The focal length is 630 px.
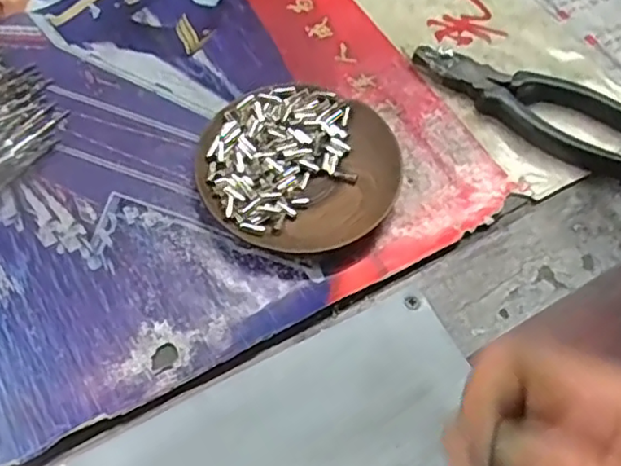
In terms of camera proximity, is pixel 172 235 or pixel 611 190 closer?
pixel 172 235

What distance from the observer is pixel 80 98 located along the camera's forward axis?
0.39 metres

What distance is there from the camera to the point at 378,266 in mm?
349

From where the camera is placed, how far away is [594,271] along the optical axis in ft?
1.19

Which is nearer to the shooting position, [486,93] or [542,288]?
[542,288]

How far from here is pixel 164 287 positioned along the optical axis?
335mm

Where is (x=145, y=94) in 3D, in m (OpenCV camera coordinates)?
(-0.105, -0.088, 0.398)

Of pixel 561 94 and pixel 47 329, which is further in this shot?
pixel 561 94

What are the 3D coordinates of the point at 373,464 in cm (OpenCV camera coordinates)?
(2.9, 10.7, 29.2)

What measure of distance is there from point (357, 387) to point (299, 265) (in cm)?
7.5

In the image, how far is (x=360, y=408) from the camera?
0.995 feet

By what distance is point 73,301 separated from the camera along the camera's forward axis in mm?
328

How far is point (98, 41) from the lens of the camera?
41.6cm

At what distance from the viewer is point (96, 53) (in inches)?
16.16

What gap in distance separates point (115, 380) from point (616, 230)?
293mm

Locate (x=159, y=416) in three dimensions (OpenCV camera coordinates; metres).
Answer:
(-0.072, 0.087, 0.298)

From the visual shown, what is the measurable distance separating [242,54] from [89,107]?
10.6cm

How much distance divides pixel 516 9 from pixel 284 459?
1.163 feet

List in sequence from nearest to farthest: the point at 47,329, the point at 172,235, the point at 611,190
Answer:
1. the point at 47,329
2. the point at 172,235
3. the point at 611,190

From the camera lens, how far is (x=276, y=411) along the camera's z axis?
0.30 m

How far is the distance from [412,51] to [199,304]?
22.7cm

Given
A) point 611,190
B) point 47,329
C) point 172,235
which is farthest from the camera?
point 611,190

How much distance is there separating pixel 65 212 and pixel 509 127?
0.899 ft
